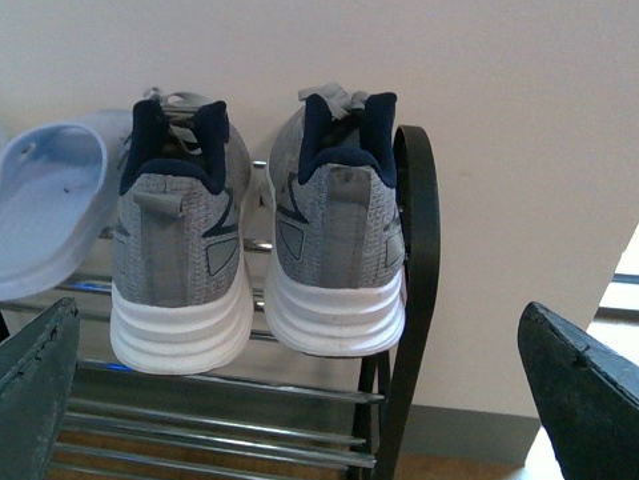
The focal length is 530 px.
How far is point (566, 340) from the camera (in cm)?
8.5
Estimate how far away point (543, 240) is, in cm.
52.6
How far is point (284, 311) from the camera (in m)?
0.296
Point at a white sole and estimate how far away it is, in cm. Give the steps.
Position in the image: (328, 323)
Edge pixels: (265, 286), (404, 324)
Size in pixels = sqrt((404 - 265)**2 + (324 - 286)**2) = 144 px
Physical size ~ 8.0 cm
Distance from the camera = focal length * physical size / size in pixels = 530 * 8.0 / 144 = 29.4 cm
